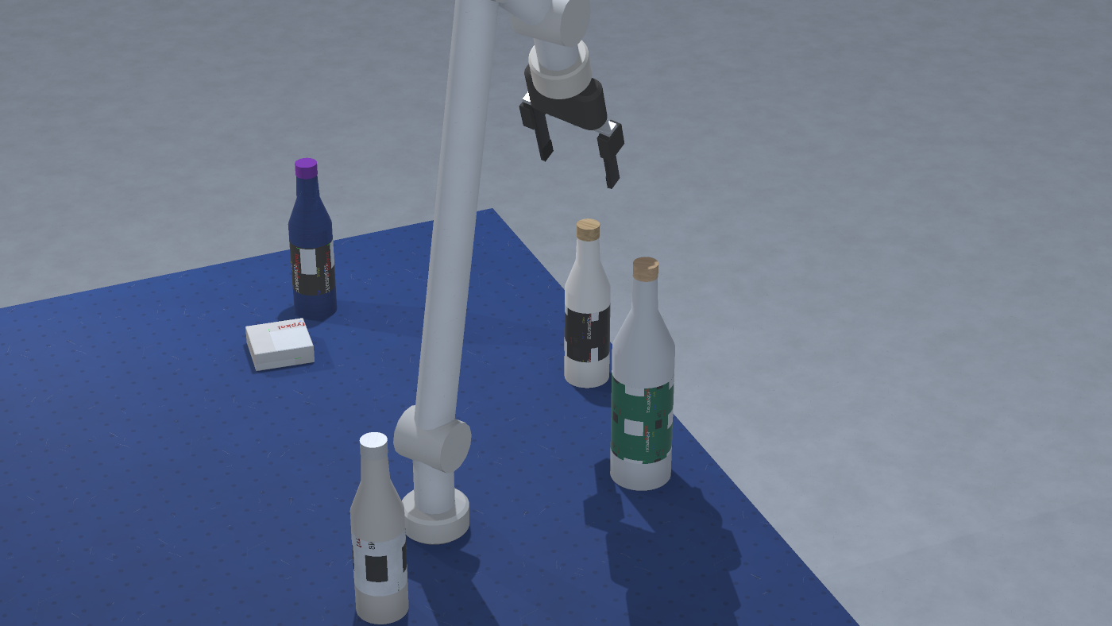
<question>Say how much deeper pixel <612, 296> sits than pixel <567, 349>.</question>
<answer>1.73 m</answer>
<question>distance the box at <279, 344> and pixel <613, 326></question>
<answer>1.65 m</answer>
<question>Judging from the image, how far is pixel <418, 508> from the bottle at <642, 388>?</question>
<answer>0.30 m</answer>
<question>Depth to the bottle at <642, 388>, please.</question>
<answer>2.52 m</answer>
<question>From where this photo was taken, how far away is the box at <279, 344>?</question>
<answer>2.84 m</answer>
<question>how far away is pixel <612, 296> from pixel <458, 531></question>
<answer>2.05 m</answer>
